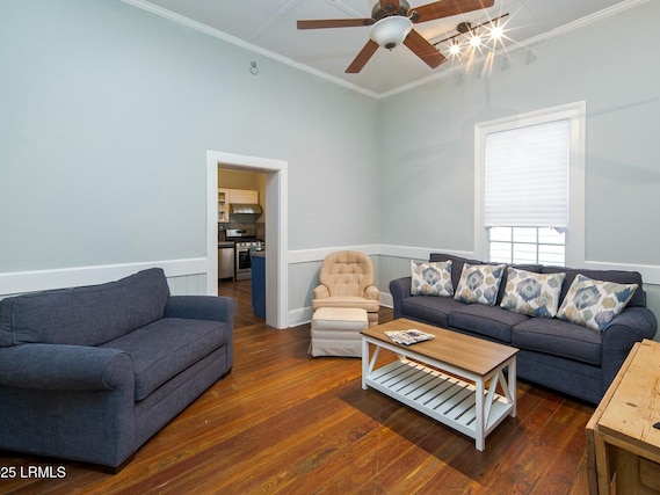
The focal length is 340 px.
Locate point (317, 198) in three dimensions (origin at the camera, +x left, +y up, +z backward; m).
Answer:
(0.16, 0.66, -4.55)

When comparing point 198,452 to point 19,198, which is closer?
point 198,452

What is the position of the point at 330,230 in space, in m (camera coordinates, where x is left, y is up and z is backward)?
(-0.01, 0.24, -4.70)

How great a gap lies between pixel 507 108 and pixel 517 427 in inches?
129

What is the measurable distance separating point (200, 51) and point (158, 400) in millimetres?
3265

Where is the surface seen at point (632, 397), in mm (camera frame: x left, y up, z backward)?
(-973, -480, -1041)

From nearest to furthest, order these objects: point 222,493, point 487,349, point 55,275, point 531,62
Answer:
1. point 222,493
2. point 487,349
3. point 55,275
4. point 531,62

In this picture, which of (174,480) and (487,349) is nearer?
(174,480)

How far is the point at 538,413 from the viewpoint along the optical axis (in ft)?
7.68

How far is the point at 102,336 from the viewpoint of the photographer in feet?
7.81

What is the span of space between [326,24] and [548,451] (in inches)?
125

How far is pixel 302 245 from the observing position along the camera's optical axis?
4.42 meters

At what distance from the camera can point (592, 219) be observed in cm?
319

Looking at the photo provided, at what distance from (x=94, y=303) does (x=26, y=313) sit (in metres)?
0.39

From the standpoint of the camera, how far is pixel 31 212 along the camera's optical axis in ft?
8.78

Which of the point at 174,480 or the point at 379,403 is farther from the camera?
the point at 379,403

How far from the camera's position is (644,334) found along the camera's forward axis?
7.48 feet

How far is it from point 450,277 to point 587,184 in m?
1.61

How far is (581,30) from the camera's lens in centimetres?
318

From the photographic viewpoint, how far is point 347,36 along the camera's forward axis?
355 centimetres

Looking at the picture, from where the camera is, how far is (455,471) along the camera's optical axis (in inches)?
71.7

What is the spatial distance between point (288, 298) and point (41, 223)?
2.49 meters

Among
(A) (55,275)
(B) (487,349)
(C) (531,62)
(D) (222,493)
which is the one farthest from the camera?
(C) (531,62)
